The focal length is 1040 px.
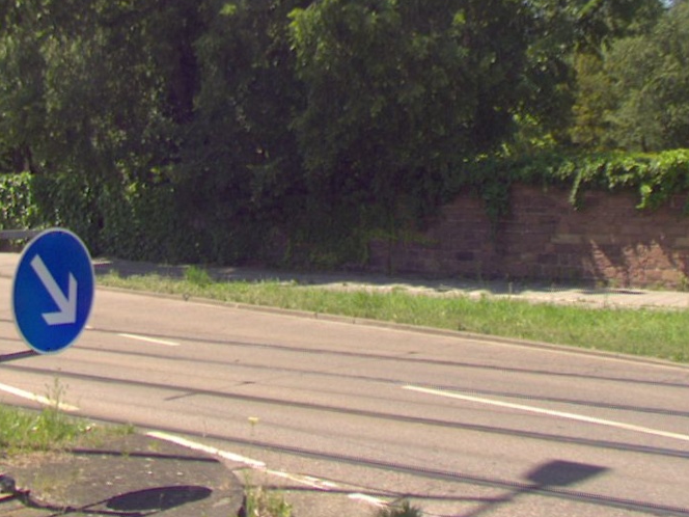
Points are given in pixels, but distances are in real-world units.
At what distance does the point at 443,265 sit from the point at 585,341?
31.7ft

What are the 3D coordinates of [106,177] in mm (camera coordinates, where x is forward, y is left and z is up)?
(26809, 6304, 2083)

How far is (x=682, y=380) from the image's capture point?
1058 cm

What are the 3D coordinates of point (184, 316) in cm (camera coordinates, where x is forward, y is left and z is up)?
(1587, 249, -86)

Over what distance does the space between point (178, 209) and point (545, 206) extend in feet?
27.6

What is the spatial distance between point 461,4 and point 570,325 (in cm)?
926

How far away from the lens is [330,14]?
19.7 meters

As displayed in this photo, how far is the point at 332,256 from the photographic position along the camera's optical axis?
23515 millimetres

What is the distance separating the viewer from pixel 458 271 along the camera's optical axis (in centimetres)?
2195

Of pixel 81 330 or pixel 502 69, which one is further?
pixel 502 69

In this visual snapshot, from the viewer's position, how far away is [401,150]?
69.7 ft

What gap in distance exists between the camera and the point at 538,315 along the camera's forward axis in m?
14.8

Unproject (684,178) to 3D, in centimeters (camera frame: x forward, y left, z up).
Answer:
(1950, -586, 142)

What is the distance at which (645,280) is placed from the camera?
2008 centimetres

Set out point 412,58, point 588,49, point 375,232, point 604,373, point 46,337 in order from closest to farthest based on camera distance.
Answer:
point 604,373 → point 46,337 → point 412,58 → point 375,232 → point 588,49

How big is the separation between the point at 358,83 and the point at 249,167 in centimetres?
281

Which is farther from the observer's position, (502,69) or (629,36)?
(629,36)

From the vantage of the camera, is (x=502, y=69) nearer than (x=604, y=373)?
No

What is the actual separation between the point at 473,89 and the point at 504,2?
324 centimetres

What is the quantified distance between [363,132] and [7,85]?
29.0ft

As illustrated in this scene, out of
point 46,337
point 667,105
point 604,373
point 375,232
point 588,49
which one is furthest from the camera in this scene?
point 667,105

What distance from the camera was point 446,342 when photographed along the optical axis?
42.7ft

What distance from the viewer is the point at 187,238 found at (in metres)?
25.2
